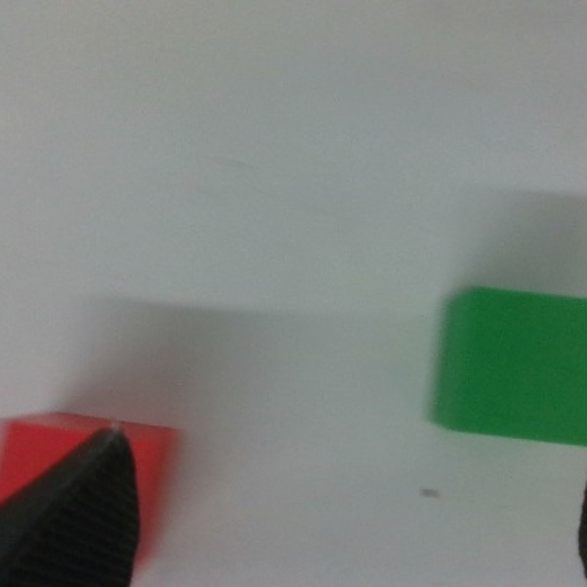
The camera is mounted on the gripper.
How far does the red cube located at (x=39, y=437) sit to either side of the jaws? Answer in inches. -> Close to 3.7 in to the left.
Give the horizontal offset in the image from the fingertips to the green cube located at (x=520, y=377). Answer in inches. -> From here, 2.4 in to the right.
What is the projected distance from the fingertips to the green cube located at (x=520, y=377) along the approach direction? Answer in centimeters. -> The green cube located at (x=520, y=377): 12.0 cm.
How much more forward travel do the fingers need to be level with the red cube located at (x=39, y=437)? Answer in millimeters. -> 105 mm ahead.
